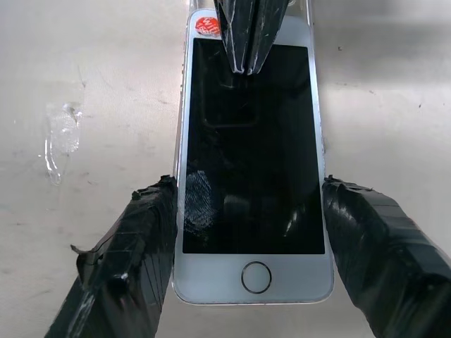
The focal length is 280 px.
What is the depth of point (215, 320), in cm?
10.1
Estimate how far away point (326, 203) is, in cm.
9.6
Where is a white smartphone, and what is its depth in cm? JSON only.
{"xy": [252, 243], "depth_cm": 9.4}
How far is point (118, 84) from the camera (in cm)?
12.5
